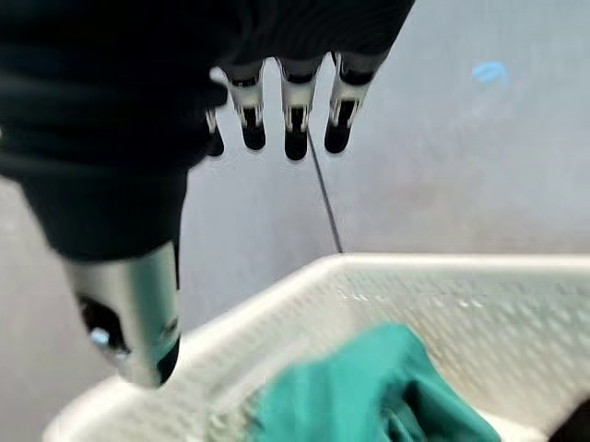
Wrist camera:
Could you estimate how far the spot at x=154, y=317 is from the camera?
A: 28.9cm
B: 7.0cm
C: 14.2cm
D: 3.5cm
B
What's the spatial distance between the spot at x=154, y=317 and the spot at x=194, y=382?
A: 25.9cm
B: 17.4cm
B
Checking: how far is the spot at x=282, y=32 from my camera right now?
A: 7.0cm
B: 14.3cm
A
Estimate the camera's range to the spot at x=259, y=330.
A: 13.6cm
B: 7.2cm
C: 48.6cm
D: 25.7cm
D
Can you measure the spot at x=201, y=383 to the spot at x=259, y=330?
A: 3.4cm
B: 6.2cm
B
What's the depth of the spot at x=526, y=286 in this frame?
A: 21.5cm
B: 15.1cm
A
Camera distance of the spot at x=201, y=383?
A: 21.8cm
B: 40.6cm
A
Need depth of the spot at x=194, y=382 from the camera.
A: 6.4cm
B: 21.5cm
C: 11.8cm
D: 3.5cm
B
